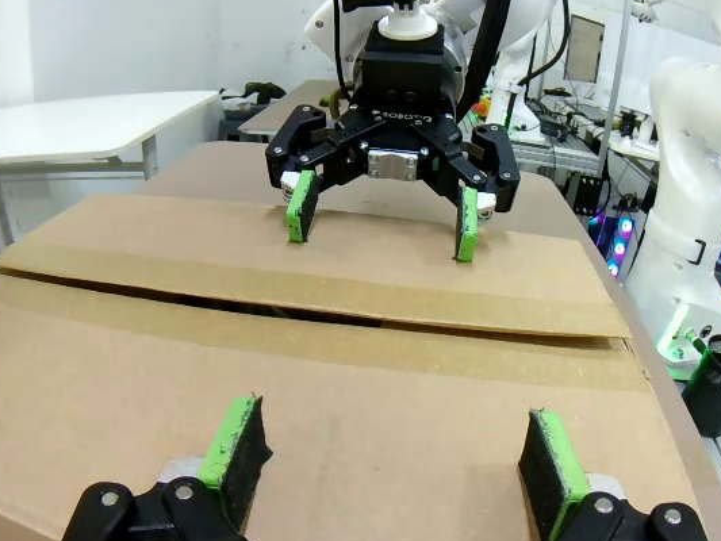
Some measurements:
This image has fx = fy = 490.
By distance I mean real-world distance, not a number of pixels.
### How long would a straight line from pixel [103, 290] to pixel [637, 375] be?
The distance is about 25.6 cm.

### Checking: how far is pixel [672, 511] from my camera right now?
Pixel [672, 511] sits about 8.1 cm away.

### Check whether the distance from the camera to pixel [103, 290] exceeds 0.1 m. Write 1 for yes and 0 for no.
1

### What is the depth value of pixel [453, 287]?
About 23.5 cm.

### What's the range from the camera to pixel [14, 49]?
Approximately 122.6 cm.

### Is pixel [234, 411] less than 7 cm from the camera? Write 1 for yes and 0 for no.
0

